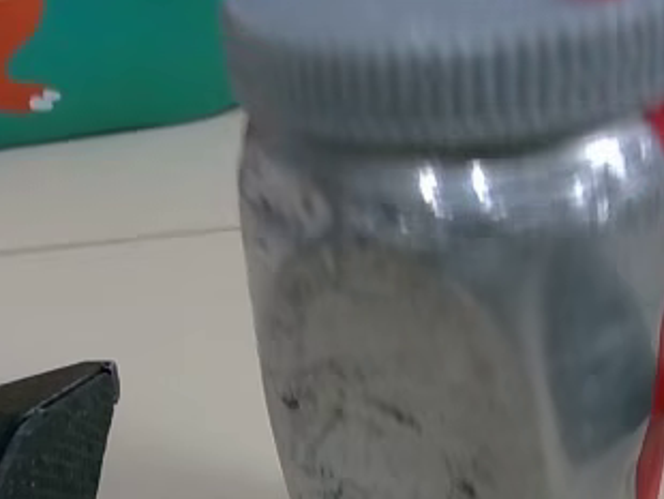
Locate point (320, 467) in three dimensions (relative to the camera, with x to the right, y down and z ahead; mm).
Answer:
(-1, 26, 97)

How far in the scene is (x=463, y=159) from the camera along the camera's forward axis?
7.3 cm

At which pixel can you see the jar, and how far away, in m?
(461, 448), 0.085 m

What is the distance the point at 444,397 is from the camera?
82mm

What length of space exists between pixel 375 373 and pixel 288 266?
0.045ft

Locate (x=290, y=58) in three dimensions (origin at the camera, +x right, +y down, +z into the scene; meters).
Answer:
(-0.004, -0.016, 0.075)

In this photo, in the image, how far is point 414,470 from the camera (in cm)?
8.8

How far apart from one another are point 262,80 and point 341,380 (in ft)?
0.100

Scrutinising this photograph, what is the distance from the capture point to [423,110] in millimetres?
72

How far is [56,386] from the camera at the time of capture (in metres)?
0.089

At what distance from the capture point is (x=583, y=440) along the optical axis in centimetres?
8.6

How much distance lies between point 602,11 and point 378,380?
0.039 metres

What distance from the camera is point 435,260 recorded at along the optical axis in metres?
0.074

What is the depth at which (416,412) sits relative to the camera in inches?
3.31

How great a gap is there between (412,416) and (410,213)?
0.023 metres
